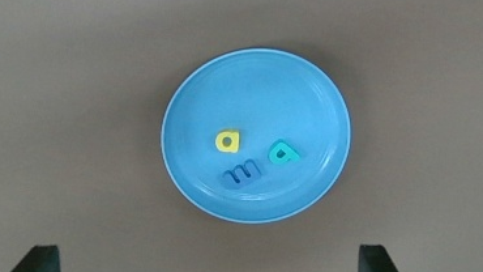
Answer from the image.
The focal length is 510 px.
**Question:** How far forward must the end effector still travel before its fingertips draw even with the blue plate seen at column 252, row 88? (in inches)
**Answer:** 14.6 in.

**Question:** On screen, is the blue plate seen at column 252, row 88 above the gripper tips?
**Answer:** Yes.

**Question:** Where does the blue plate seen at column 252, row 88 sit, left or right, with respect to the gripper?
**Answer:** Right.

